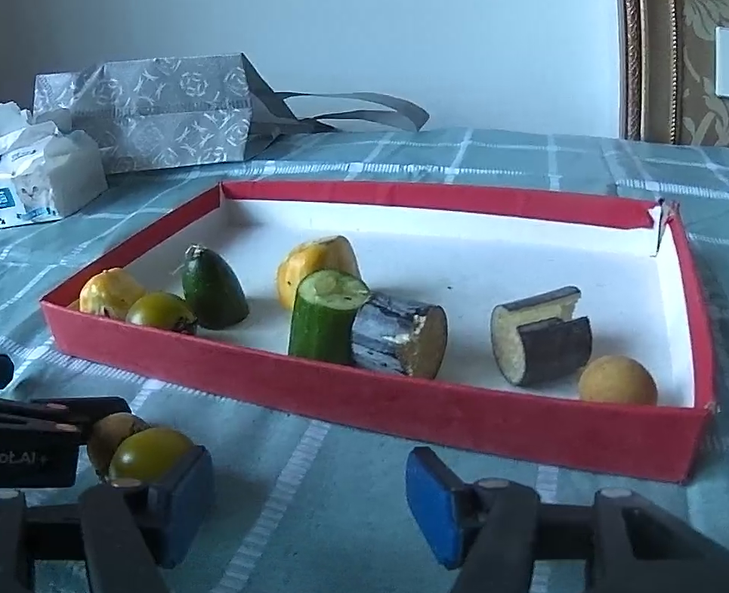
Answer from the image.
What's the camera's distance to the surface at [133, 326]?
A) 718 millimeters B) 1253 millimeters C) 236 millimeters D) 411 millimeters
C)
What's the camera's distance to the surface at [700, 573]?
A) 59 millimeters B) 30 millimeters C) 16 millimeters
A)
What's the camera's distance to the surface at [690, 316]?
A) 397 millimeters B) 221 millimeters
B)
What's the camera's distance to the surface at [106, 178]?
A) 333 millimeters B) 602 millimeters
B)
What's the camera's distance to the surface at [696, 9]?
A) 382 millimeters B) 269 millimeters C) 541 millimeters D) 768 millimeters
C)
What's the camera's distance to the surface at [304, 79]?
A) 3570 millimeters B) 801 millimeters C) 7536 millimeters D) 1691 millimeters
B)
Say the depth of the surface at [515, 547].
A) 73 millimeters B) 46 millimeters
A)
